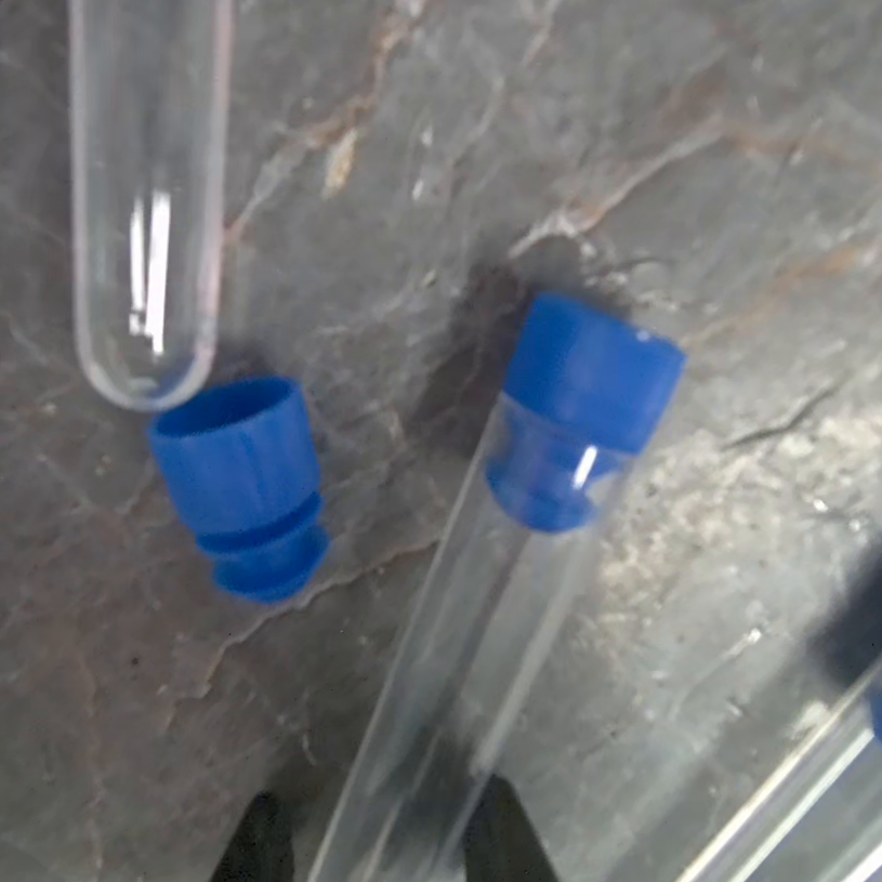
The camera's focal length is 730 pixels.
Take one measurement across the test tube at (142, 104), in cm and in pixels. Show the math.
Actual size ~ 1.6 cm
Edges: (71, 104), (226, 104)
Size in the image = 226 - 71 = 155 px
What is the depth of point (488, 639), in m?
0.089
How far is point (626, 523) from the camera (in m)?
0.085
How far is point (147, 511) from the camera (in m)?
0.086
